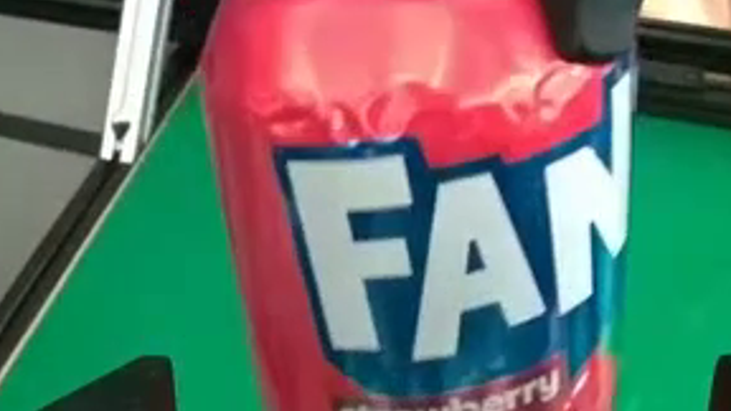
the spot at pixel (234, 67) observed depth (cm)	10.7
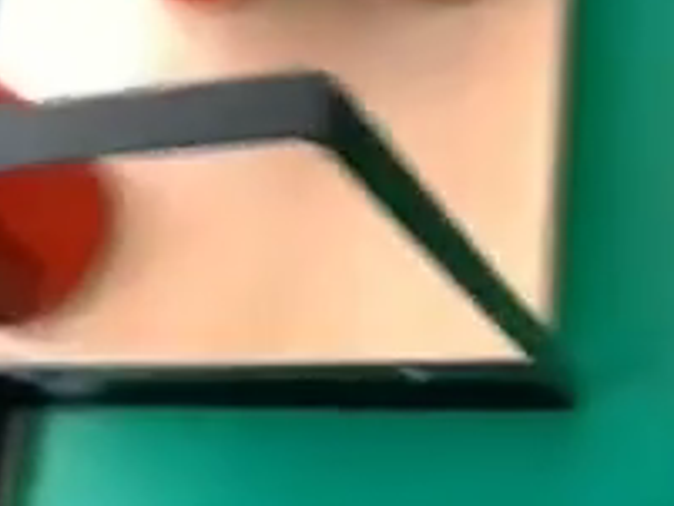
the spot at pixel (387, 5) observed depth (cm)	32.2
